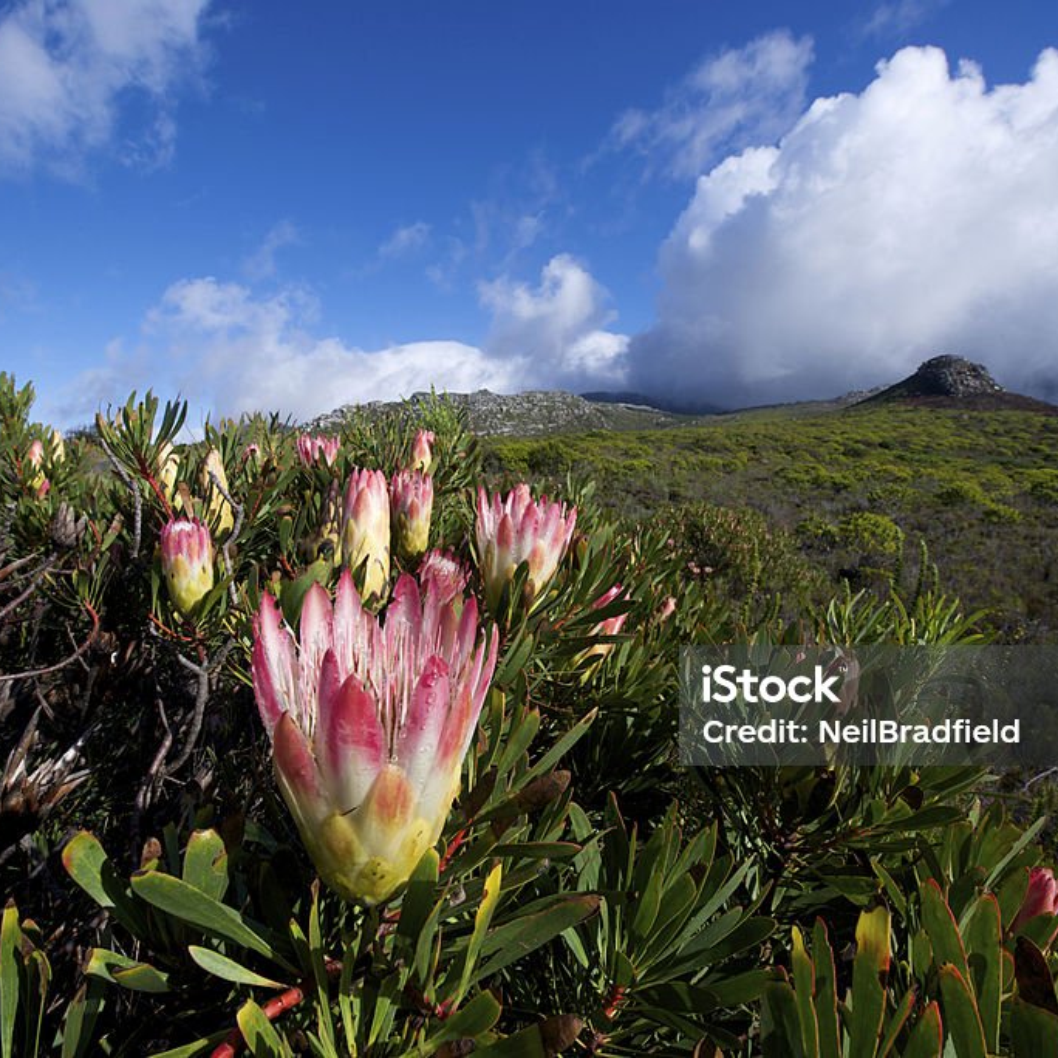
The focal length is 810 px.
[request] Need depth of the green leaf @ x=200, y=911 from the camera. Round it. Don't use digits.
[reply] twenty-eight centimetres
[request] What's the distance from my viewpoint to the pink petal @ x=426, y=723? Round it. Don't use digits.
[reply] thirty-one centimetres
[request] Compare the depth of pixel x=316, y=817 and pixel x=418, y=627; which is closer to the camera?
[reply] pixel x=316, y=817
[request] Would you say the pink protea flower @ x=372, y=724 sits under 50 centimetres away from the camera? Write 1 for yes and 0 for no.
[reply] 1
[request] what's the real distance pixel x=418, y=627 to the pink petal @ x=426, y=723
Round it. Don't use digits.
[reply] six centimetres
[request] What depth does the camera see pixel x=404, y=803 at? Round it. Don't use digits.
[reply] thirty centimetres
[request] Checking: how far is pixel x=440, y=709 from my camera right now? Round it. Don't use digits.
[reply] thirty-one centimetres
